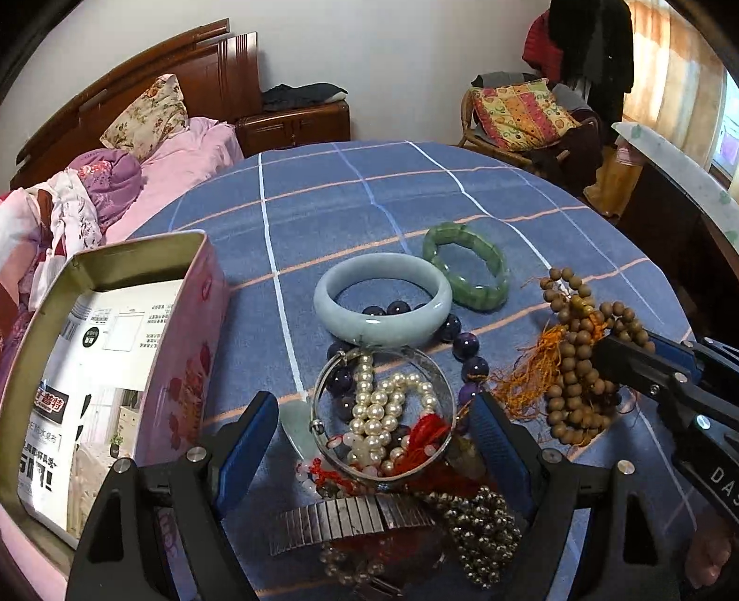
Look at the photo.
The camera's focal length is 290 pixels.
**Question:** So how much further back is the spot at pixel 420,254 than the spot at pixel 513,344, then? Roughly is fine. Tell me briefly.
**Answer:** About 4 centimetres further away.

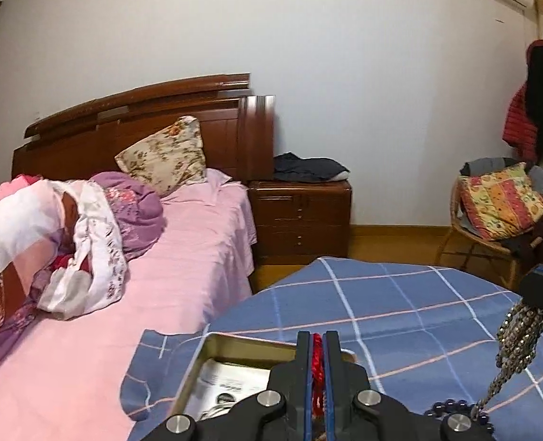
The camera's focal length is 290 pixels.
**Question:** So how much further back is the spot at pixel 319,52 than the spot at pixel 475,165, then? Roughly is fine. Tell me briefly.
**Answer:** About 33 centimetres further away.

